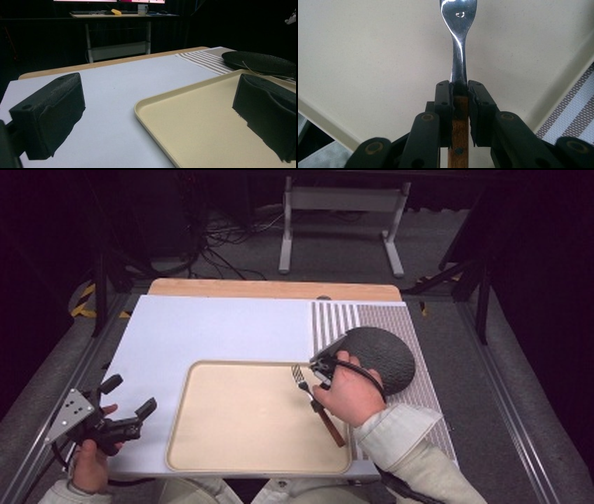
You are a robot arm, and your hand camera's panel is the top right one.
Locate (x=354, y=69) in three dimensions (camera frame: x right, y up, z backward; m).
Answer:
(-0.108, 0.017, -0.179)

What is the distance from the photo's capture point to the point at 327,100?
0.631 ft

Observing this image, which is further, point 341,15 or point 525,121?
point 341,15

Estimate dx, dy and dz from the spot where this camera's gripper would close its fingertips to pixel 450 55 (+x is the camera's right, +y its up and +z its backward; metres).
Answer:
(-0.005, 0.035, -0.040)

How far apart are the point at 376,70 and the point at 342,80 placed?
5.0 centimetres

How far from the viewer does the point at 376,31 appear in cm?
16.7

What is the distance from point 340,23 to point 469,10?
168 millimetres

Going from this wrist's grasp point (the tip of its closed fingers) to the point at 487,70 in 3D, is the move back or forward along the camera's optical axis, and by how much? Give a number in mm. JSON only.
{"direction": "forward", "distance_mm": 33}

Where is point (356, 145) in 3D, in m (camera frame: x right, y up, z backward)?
(-0.109, -0.075, -0.183)

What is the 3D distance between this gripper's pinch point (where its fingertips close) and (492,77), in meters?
0.050

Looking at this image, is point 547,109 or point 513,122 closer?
point 513,122

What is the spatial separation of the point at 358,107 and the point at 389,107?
4.1 centimetres

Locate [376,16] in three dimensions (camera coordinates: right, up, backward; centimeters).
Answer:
(-7.6, 7.4, -16.5)

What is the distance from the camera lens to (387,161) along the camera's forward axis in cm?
5.1

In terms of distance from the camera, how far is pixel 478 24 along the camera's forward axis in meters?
0.143

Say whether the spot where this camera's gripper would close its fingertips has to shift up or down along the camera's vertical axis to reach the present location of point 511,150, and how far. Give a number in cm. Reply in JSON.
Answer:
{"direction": "down", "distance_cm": 1.7}

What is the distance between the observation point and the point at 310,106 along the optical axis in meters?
0.198

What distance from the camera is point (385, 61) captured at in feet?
0.555

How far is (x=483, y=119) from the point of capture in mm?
74

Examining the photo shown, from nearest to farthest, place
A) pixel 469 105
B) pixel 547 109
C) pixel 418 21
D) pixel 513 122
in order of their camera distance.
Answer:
pixel 513 122 → pixel 469 105 → pixel 547 109 → pixel 418 21

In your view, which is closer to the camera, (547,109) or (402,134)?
(547,109)

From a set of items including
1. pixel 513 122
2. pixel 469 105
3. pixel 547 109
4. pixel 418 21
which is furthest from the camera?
pixel 418 21

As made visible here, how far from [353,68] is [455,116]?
151 mm

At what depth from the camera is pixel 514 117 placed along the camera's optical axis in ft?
0.229

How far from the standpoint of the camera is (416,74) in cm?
16.3

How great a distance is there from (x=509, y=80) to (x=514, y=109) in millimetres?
27

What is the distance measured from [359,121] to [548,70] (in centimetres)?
21.1
